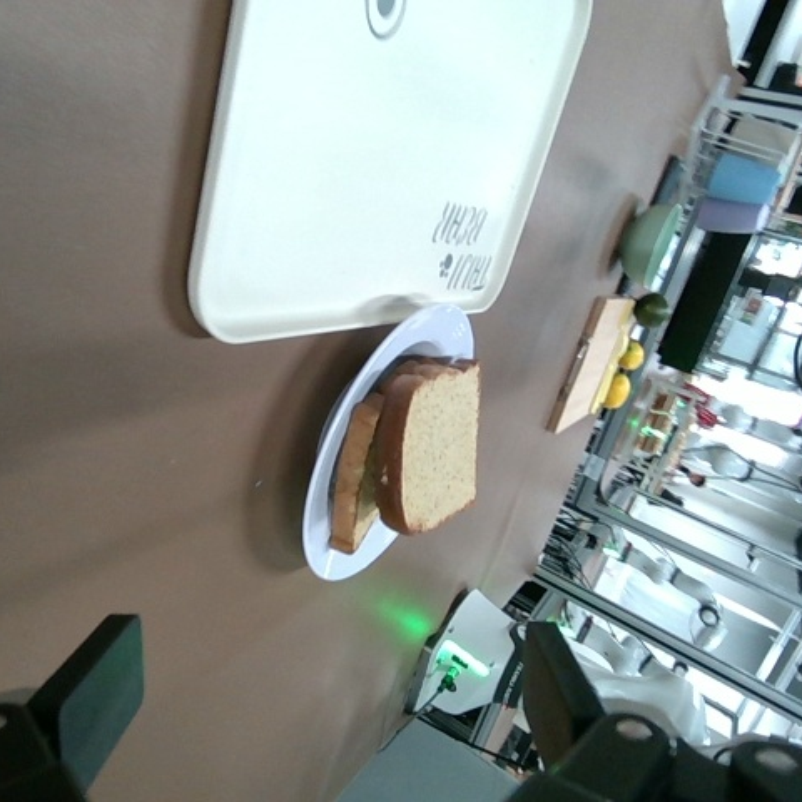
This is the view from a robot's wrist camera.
The planar move that aligns the end effector with the plate at 438,333 is 6 cm right and 9 cm up.
From the end effector fingertips to the bread at 356,513 it is 26 cm.
For the fingertips to be even with the plate at 438,333, the arm must advance 31 cm.
